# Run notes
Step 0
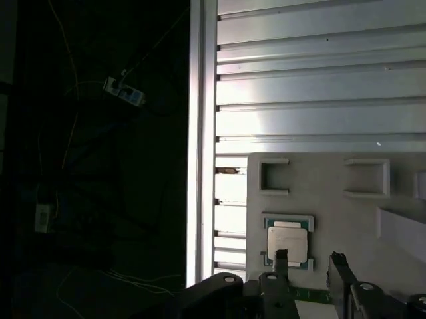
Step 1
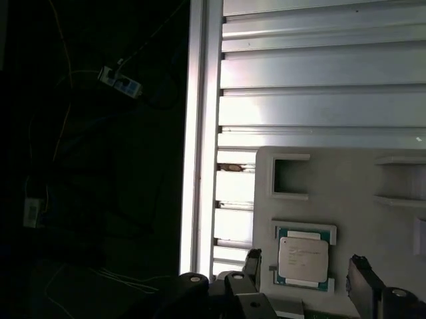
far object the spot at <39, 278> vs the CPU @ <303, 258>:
the spot at <39, 278>
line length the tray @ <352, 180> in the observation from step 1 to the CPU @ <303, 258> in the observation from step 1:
8.5 centimetres
